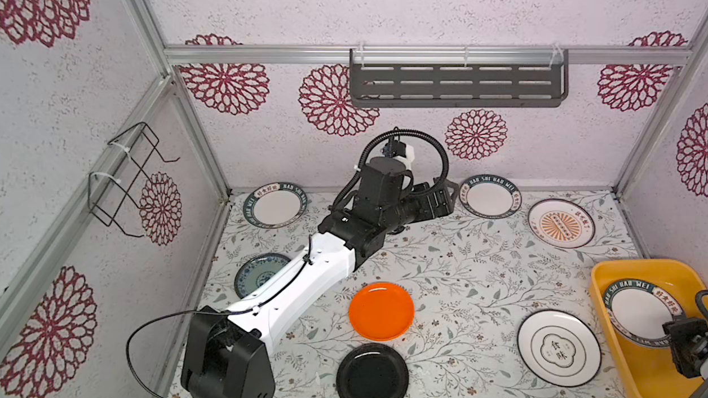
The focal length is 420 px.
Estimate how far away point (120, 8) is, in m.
0.840
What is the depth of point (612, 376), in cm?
89.2
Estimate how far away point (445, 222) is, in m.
1.171
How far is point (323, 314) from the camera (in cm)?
98.8
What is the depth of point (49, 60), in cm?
66.6
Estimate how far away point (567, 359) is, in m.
0.906
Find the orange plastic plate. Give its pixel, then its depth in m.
(380, 311), 0.989 m
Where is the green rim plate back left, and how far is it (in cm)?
(269, 206), 120.6 cm
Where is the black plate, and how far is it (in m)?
(372, 379), 0.876 m
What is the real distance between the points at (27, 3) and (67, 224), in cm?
33.3
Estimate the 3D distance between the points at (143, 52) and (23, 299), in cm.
58.8
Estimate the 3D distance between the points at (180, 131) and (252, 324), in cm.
80.9
